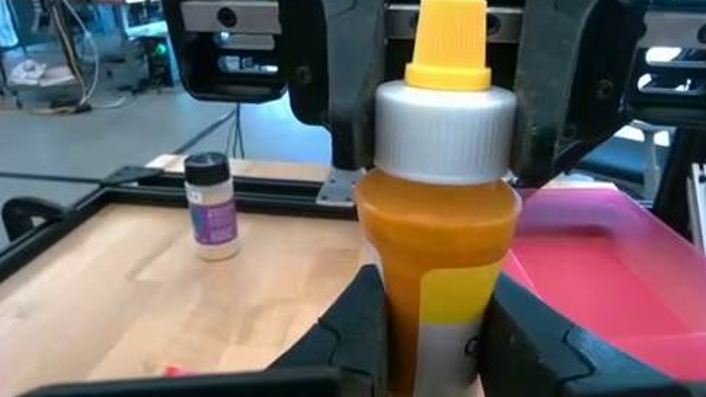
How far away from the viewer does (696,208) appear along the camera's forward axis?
19.48 inches

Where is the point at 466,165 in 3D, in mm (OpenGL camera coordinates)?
(18, 5, -75)

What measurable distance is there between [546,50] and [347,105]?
33 millimetres

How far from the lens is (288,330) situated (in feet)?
1.376

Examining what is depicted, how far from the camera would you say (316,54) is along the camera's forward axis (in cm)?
13.5

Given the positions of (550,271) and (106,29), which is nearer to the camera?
(550,271)

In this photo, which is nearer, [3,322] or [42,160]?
[3,322]

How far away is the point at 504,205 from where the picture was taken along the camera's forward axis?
0.257ft

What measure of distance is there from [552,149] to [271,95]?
0.105 meters

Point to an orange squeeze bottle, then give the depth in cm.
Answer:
[431,224], 7.6 cm

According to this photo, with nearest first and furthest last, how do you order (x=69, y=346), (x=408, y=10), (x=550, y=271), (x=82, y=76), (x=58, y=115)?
(x=408, y=10), (x=69, y=346), (x=550, y=271), (x=58, y=115), (x=82, y=76)

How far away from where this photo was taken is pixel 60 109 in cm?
404.3

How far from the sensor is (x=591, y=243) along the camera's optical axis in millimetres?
544

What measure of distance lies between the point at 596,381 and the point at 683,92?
0.122 m

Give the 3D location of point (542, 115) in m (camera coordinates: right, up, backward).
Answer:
(0.029, 0.013, -0.070)

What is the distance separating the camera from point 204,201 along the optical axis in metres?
0.493

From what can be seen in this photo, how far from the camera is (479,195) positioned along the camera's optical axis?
0.256ft

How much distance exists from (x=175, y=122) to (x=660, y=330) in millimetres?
3877
